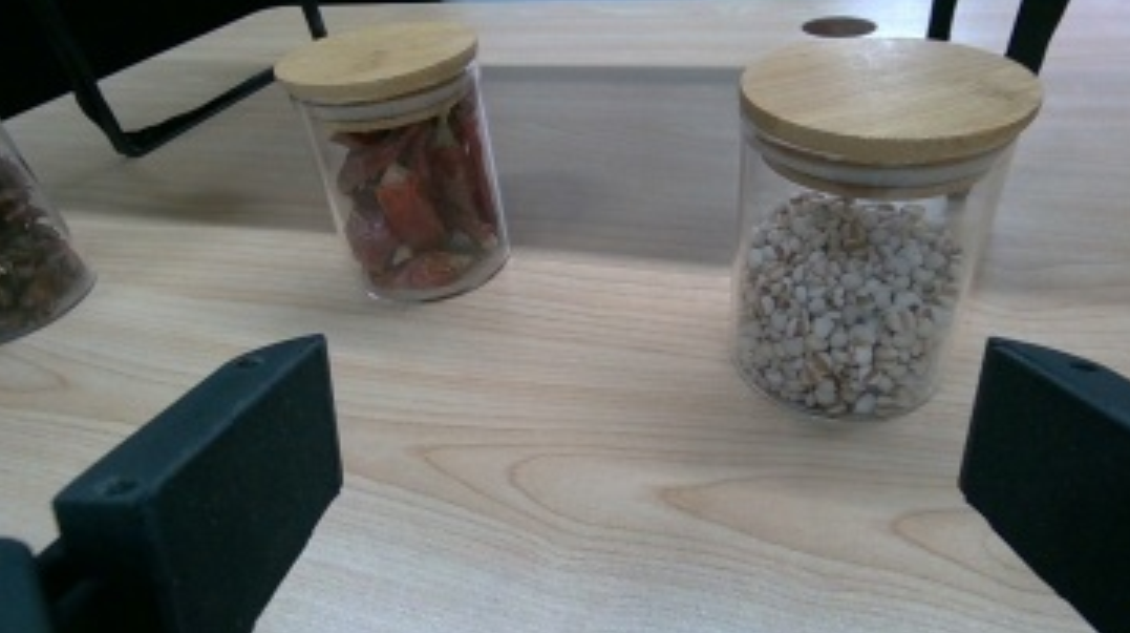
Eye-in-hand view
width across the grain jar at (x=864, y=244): 6 centimetres.
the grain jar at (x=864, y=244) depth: 17 centimetres.
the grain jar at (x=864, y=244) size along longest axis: 11 centimetres.
